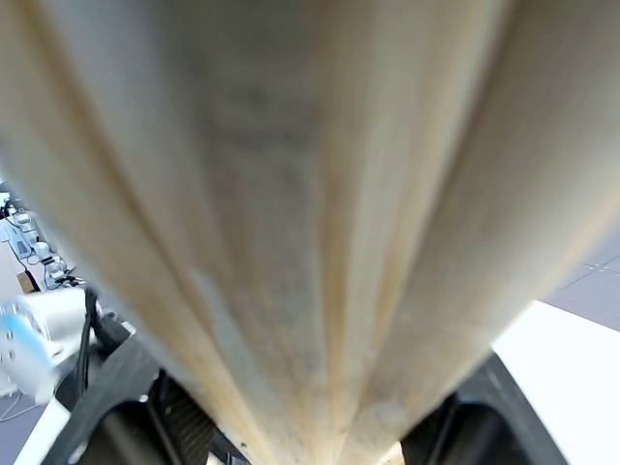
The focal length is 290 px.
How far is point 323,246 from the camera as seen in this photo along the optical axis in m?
0.05

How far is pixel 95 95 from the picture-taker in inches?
1.90

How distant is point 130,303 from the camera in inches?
2.04

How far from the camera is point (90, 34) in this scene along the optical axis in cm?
4.8

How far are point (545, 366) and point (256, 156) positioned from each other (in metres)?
0.38

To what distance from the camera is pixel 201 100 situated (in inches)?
1.78

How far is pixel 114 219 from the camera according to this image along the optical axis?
0.160ft

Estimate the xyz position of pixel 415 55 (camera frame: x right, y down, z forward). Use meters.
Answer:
(0.016, -0.029, 0.043)

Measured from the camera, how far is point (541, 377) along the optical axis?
288 millimetres

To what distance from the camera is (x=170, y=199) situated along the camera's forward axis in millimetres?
47

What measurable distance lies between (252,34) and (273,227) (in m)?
0.03

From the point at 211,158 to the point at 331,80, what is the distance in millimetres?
22

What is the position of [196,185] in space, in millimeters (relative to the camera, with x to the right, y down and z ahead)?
(-17, -11, 47)

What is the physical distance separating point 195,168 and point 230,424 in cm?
5.3

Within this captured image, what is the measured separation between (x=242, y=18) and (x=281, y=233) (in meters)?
0.03

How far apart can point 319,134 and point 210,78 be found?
1.8cm

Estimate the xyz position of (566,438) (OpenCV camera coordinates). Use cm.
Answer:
(21.1, 15.1, 23.4)

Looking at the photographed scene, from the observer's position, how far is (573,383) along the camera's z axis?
273mm
